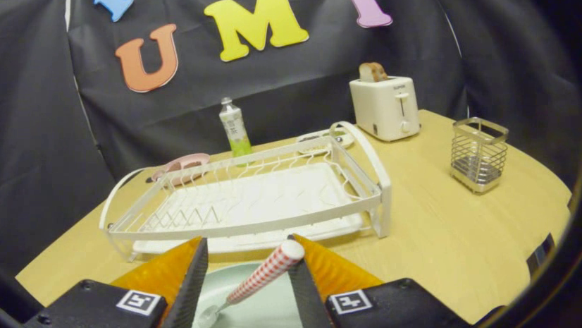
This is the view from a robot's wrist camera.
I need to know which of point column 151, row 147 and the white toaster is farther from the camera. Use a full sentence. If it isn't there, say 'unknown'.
Of point column 151, row 147 and the white toaster, the camera is farther from point column 151, row 147.
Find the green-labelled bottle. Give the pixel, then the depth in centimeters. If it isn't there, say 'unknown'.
column 234, row 129, 58 cm
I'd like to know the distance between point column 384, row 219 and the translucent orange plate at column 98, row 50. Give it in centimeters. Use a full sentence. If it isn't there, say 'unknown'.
unknown
